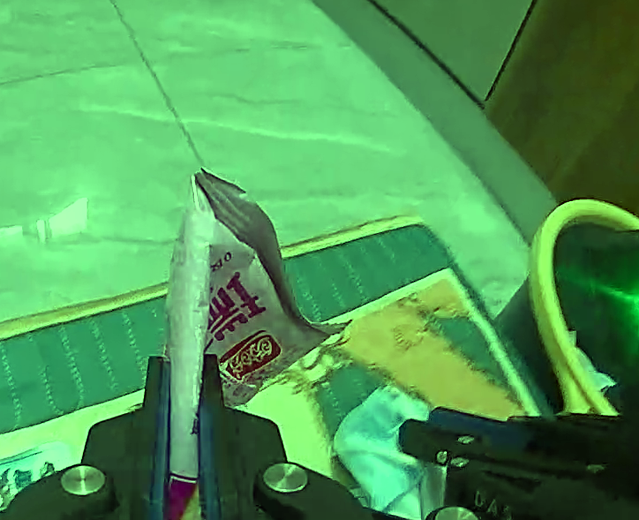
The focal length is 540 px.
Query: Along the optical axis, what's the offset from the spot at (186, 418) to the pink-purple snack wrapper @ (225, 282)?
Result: 2.3 cm.
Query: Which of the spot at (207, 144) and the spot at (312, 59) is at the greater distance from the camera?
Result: The spot at (312, 59).
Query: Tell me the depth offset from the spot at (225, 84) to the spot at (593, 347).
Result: -29.1 cm.
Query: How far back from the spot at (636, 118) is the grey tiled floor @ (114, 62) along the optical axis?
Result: 22.1 cm.
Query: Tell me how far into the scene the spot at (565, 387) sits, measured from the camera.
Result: 34.5 cm.
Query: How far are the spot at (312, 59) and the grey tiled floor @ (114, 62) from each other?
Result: 36.7 cm.
